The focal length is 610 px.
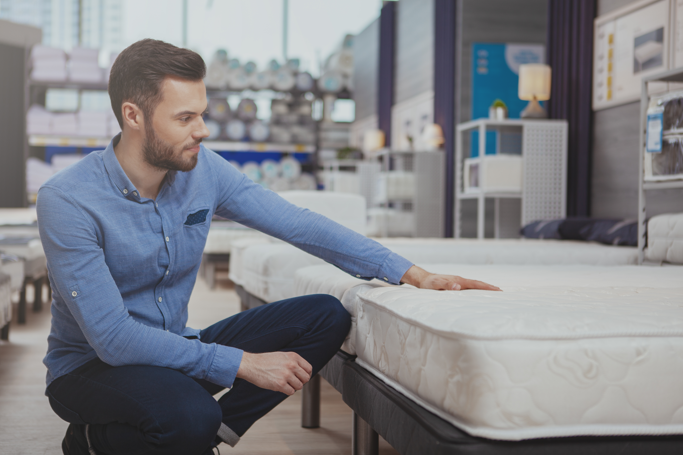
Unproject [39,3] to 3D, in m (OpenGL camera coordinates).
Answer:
(-3.76, 2.79, -7.58)

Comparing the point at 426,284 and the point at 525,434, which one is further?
the point at 426,284

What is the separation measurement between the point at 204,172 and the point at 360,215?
154cm

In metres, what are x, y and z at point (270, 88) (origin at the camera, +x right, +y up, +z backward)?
(-0.82, 1.60, -7.01)

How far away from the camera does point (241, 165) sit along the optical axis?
725 cm

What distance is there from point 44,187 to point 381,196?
4.87 m

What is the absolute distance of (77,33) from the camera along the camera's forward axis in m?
7.83

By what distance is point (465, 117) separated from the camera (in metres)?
5.51

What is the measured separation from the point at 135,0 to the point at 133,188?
8.04 m

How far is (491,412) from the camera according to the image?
75 centimetres

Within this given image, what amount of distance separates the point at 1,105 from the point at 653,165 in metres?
6.20

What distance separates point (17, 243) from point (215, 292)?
1504 mm

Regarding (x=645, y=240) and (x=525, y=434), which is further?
(x=645, y=240)

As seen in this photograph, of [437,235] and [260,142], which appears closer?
[437,235]

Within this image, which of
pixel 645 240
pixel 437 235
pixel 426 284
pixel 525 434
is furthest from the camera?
pixel 437 235

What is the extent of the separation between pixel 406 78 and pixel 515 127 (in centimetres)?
269

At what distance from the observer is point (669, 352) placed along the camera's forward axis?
2.58 ft

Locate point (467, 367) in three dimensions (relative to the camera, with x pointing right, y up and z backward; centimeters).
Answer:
(16, -18, -76)

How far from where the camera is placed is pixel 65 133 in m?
6.25

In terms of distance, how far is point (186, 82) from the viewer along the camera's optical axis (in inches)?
44.6

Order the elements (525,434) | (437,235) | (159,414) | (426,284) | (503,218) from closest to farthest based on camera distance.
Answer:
(525,434)
(159,414)
(426,284)
(503,218)
(437,235)

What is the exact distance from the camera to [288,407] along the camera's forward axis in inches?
73.0

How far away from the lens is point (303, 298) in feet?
4.30
